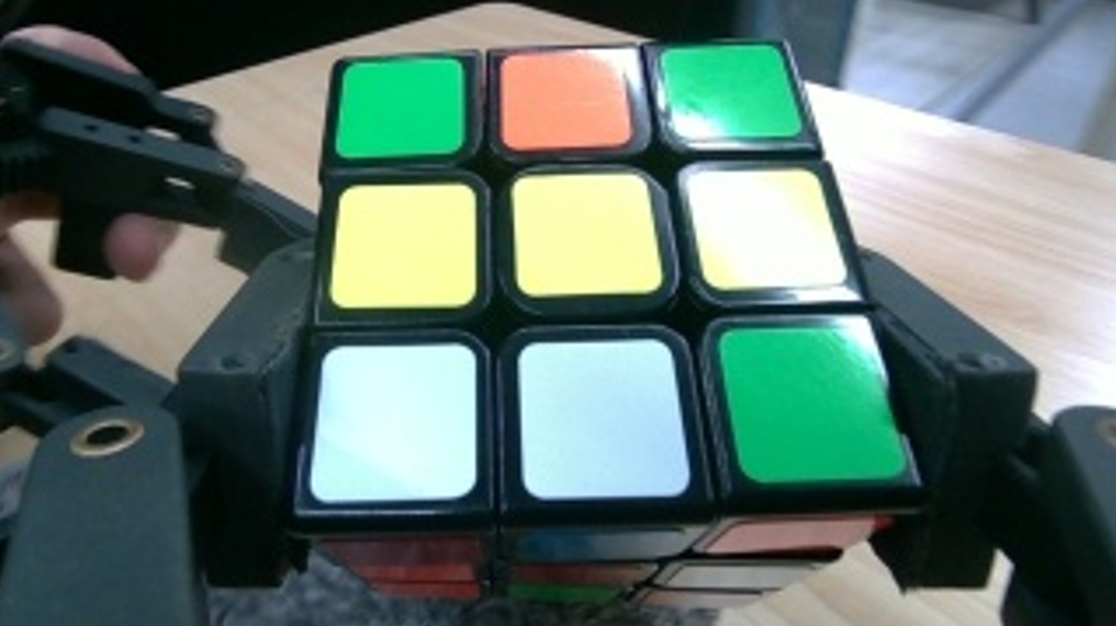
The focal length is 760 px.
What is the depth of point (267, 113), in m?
0.496
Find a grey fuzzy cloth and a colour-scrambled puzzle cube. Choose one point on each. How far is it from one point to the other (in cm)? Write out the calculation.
Grey fuzzy cloth: pixel (313, 617), depth ≈ 18.6 cm
Colour-scrambled puzzle cube: pixel (603, 428), depth ≈ 7.6 cm
Difference in the image plane ≈ 9.4 cm
Depth difference = 18.6 − 7.6 = 11.0 cm
Straight-line distance = √(difference in the image plane² + depth difference²) = √(9.4² + 11.0²) = 14.5 cm
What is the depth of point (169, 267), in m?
0.346
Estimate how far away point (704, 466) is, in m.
0.074
